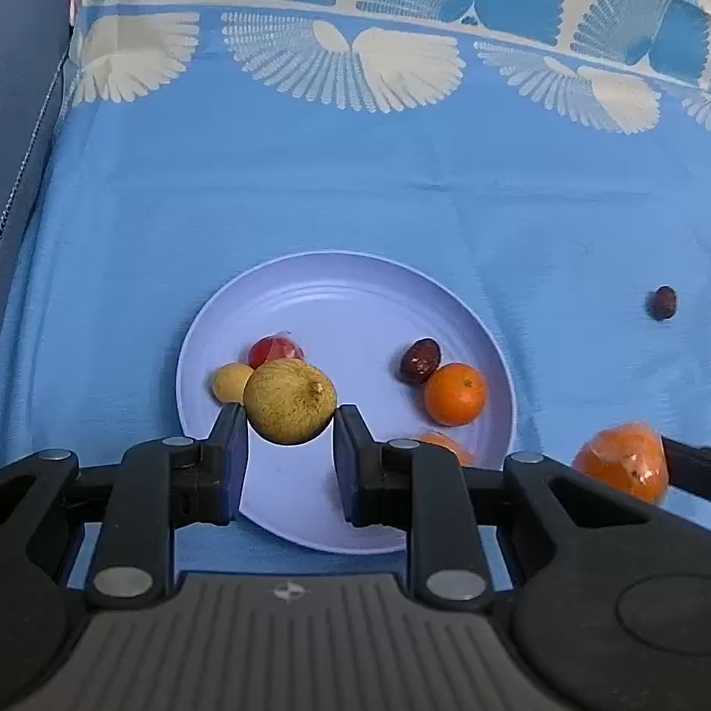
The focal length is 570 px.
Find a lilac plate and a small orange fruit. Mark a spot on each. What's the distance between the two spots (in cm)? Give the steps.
Lilac plate: at (354, 309), depth: about 37.1 cm
Small orange fruit: at (455, 391), depth: about 31.8 cm
Difference across the image: about 7.2 cm
Depth difference = 37.1 - 31.8 = 5.3 cm
Straight-line distance = sqrt(difference across the image^2 + depth difference^2) = sqrt(7.2^2 + 5.3^2) = 8.9 cm
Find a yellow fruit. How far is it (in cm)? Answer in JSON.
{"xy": [291, 398], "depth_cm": 14.5}
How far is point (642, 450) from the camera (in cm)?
16.7
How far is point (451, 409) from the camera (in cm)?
31.7
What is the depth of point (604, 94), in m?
0.62
